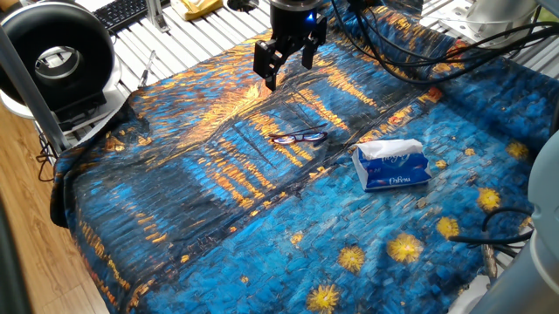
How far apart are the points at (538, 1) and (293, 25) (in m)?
0.333
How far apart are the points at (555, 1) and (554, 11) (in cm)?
1.4
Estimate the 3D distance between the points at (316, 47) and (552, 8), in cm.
41.1
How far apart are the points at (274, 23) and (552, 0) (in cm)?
37.8
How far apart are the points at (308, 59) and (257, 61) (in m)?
0.120
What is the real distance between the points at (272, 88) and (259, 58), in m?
0.076
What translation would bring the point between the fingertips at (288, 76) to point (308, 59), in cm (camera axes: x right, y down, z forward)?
3.7, -3.1, 0.1
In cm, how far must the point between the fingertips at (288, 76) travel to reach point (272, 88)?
4.9
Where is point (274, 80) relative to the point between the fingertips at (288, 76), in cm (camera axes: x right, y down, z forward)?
-2.5, 1.6, -4.1
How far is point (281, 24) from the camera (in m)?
0.620
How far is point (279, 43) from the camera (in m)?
0.646
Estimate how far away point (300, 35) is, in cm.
66.8
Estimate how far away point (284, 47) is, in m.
0.661
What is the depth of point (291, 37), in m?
0.657
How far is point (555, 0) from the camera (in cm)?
34.6
